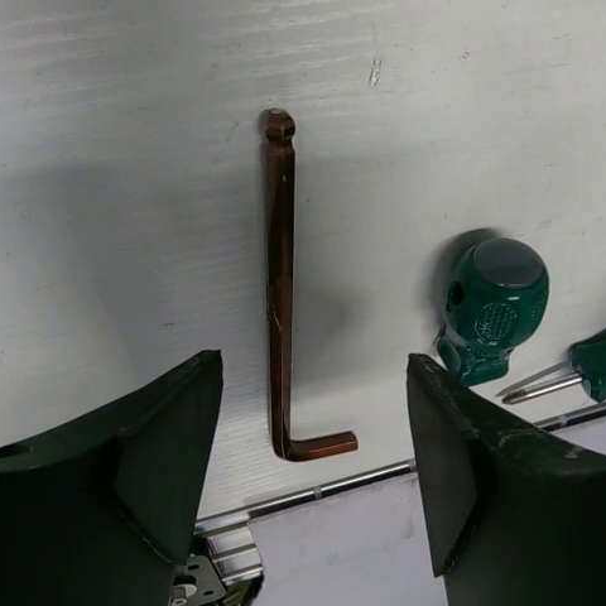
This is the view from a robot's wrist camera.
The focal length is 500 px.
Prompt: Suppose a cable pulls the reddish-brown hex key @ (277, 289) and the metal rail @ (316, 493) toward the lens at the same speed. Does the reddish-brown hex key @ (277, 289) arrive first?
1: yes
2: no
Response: 1: yes

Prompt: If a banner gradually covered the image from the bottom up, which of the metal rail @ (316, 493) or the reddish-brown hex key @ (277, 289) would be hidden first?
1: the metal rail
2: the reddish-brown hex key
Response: 1: the metal rail

